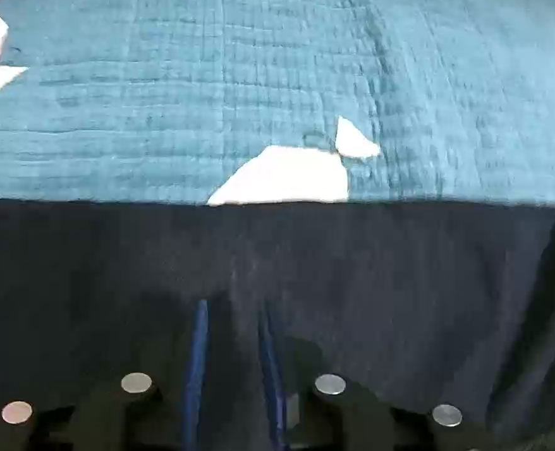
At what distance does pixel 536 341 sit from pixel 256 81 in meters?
0.253

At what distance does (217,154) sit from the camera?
0.700 ft

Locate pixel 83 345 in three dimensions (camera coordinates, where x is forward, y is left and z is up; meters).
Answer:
(0.159, 0.089, -0.057)

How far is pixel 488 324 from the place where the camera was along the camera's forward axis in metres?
0.205

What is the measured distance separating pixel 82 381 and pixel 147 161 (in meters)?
0.121

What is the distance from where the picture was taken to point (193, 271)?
0.182 m

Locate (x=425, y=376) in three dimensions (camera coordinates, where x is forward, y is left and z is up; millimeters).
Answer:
(187, -81, -80)

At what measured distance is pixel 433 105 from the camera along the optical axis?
0.263m

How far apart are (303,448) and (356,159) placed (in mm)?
190

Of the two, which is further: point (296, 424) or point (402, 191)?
point (402, 191)

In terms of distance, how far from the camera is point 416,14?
29.5 cm

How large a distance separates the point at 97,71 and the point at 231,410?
0.212 metres

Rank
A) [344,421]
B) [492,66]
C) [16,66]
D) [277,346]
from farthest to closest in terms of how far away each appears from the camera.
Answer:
[492,66] > [16,66] > [277,346] > [344,421]

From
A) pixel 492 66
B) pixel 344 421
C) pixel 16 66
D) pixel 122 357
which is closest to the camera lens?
pixel 344 421

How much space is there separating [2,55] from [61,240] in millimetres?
155

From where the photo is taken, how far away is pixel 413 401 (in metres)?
0.181

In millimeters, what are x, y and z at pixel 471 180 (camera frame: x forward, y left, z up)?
(246, -136, 30)

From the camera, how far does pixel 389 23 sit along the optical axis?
0.281 meters

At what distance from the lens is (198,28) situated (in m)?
0.239

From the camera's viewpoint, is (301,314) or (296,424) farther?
(301,314)

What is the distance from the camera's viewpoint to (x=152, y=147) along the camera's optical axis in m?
0.206

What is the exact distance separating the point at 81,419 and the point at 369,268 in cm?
16.4

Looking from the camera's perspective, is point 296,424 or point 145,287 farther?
point 145,287
